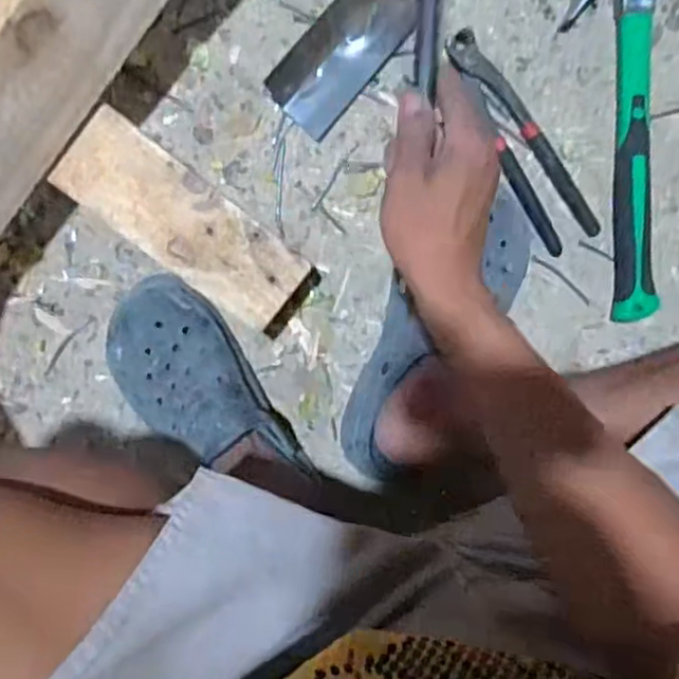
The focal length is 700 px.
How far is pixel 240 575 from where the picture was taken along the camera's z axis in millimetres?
400

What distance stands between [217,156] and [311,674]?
19.01 inches

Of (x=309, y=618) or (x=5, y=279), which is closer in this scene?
(x=309, y=618)

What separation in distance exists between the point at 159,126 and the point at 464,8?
0.992ft

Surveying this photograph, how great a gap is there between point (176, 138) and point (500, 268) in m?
0.324

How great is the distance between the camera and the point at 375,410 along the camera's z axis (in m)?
0.619

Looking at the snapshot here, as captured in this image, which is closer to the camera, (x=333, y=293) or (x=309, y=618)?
(x=309, y=618)

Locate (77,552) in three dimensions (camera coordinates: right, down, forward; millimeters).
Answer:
(-131, 107, 347)

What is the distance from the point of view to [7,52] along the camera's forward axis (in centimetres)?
49.7

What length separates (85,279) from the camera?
0.683m

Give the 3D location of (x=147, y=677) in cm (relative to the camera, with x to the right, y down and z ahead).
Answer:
(-9.8, 17.3, 34.8)

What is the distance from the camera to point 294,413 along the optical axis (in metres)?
0.702

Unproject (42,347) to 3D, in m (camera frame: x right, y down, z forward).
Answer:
(-0.289, 0.009, 0.687)

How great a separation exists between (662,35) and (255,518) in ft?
1.914

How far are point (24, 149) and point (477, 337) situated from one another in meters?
0.381

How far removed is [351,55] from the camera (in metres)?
0.659

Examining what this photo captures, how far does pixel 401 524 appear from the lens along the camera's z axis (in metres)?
0.697

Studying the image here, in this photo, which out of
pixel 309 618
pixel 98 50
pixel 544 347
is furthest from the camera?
pixel 544 347

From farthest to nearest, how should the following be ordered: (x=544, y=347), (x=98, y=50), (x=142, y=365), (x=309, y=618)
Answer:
(x=544, y=347)
(x=142, y=365)
(x=98, y=50)
(x=309, y=618)

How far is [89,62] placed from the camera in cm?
54.8

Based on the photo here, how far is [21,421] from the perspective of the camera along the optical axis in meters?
0.688

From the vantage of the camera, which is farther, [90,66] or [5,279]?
[5,279]

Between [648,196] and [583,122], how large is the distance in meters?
0.094
